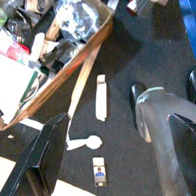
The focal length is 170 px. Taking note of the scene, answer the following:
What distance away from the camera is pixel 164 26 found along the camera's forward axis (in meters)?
0.576

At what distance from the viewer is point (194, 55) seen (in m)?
0.582

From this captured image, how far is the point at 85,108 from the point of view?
0.659 m

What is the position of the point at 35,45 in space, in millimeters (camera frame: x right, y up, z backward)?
(-193, 164, -522)

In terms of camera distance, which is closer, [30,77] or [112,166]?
[30,77]

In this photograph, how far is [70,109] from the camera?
666mm

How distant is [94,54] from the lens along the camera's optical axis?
24.37 inches

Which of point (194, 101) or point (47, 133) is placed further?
point (194, 101)

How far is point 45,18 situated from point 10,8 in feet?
0.324

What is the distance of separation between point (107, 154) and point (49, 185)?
63.6cm

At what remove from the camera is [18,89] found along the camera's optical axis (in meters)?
0.517

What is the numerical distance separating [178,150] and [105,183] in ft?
2.202

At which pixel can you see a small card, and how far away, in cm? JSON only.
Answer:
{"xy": [100, 177], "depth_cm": 68.0}

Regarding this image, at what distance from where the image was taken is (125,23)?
58.9cm

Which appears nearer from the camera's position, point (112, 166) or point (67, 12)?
point (67, 12)

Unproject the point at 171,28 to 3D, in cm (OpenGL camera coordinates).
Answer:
(26.7, 25.2, -57.5)

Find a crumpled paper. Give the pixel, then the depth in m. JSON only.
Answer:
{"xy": [86, 143], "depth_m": 0.659}

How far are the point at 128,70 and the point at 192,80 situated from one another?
23.4 centimetres

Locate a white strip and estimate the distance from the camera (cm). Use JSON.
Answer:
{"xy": [100, 97], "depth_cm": 61.7}

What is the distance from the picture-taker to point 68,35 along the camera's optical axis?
20.50 inches
